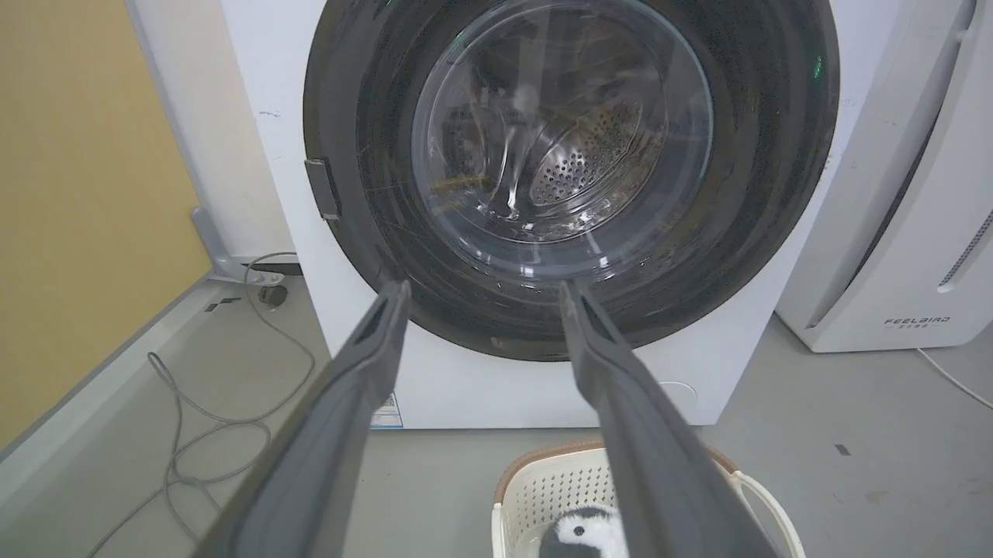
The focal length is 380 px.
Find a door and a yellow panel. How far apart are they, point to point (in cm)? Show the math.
Door: at (776, 194), depth: about 36.0 cm
Yellow panel: at (77, 194), depth: about 67.9 cm
Gap in the image plane: about 106.3 cm
Depth gap = 67.9 - 36.0 = 31.9 cm
Distance = sqrt(gap in the image plane^2 + depth gap^2) = sqrt(106.3^2 + 31.9^2) = 111.0 cm
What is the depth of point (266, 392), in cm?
75.8
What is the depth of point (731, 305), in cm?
48.4
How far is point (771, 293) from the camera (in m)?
0.473
